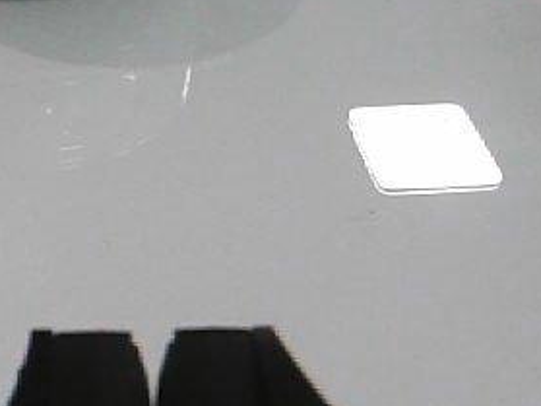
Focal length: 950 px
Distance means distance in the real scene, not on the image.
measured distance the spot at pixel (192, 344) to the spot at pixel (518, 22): 23 in.
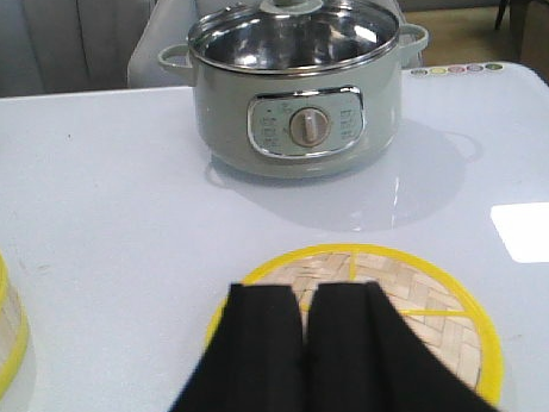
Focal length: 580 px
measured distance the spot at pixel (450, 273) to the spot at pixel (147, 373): 11 in.
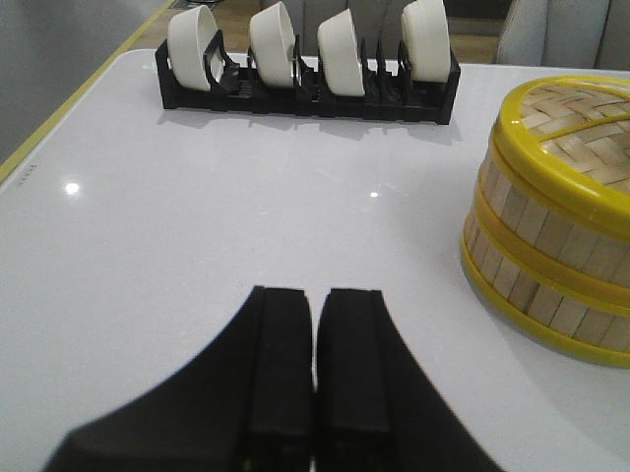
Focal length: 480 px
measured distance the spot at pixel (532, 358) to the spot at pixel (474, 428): 3 in.
